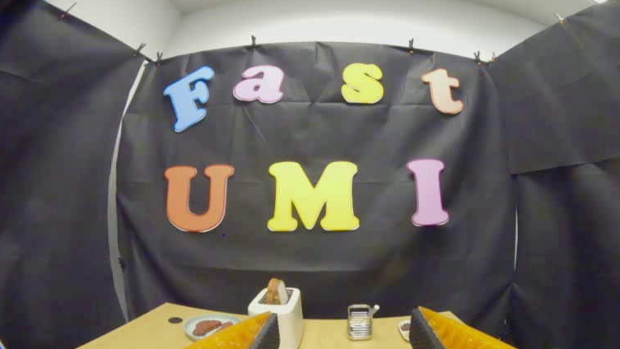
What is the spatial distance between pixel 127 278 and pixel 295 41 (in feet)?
5.381

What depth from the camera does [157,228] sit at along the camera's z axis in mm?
1061

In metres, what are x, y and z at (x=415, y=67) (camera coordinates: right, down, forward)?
(0.504, -0.639, 1.197)

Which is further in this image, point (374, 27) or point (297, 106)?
point (374, 27)

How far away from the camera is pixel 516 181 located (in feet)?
3.057

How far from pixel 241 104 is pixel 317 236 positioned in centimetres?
77.2

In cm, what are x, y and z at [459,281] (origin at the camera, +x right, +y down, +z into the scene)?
(59.0, 47.8, 87.4)

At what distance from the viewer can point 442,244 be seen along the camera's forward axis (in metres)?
0.929

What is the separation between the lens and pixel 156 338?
1.940 feet

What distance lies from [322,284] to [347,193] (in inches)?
16.10

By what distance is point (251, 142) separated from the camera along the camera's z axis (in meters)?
1.139

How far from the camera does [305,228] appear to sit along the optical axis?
0.994m

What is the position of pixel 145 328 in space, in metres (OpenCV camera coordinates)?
(-0.591, 0.558, 0.643)

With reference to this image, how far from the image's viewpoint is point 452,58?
3.965 feet

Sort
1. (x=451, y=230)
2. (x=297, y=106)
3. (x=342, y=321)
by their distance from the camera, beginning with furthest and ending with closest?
(x=297, y=106)
(x=451, y=230)
(x=342, y=321)

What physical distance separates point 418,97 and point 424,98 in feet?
0.092

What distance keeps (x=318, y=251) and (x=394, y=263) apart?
29.5 centimetres

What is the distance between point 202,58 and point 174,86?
0.247 meters

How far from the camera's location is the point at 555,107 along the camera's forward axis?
0.716 m

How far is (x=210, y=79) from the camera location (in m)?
1.291

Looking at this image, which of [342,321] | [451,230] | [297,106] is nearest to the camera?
[342,321]

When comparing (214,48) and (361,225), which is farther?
(214,48)

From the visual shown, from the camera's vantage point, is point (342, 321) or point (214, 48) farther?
point (214, 48)
